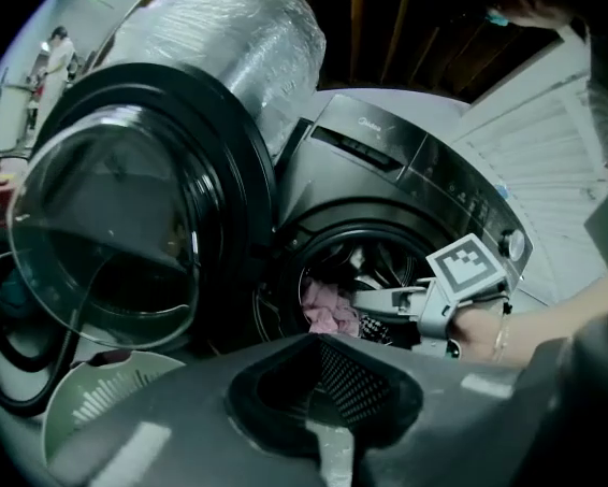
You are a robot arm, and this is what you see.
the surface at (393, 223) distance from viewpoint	10.5 inches
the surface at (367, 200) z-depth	10.6 inches
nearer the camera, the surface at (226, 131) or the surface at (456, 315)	the surface at (456, 315)
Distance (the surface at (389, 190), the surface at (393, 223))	2.3 inches
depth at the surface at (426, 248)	10.0 inches
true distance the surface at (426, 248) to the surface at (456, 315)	6.7 inches
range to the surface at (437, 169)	8.8 inches
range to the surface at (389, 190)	10.0 inches
